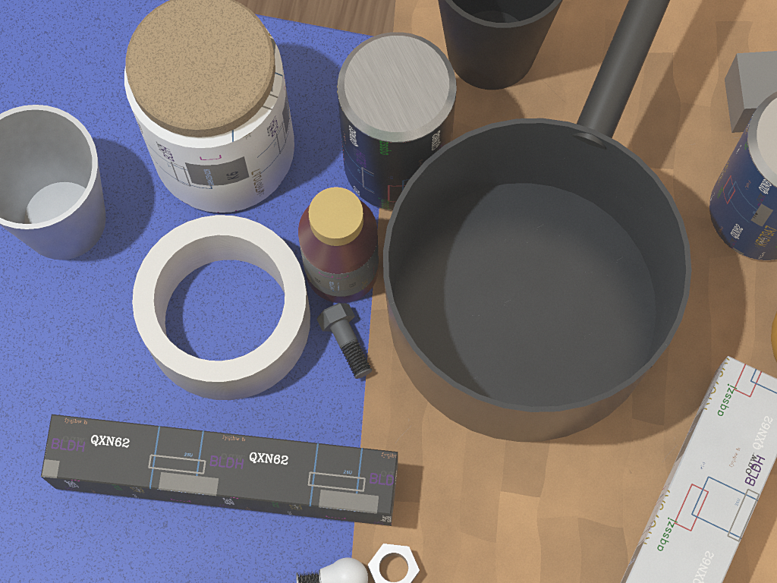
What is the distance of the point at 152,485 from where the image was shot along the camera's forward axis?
909mm

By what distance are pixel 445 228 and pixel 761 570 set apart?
0.904ft

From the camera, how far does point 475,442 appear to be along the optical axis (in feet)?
3.146

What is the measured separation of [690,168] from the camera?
100.7cm

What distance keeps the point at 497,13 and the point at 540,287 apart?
0.184m

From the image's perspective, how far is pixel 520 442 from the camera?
95.9 centimetres

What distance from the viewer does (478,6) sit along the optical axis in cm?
102.7

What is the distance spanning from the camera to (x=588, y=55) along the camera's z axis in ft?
3.378

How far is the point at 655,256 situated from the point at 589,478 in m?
0.137

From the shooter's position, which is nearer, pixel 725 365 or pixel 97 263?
pixel 725 365

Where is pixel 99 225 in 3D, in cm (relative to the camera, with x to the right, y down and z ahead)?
(-17.5, -4.0, 97.9)

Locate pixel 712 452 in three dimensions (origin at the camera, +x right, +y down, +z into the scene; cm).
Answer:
(18.4, 9.1, 91.8)

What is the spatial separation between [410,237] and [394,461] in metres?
0.144

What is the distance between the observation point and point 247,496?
0.907 meters

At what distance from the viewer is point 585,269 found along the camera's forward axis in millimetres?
985

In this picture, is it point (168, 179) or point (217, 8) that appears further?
point (168, 179)

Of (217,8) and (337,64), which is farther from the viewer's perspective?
(337,64)

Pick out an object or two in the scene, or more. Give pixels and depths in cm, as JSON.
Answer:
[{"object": "jar", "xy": [211, 102], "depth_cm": 87.8}, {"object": "block", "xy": [749, 85], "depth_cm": 98.1}]
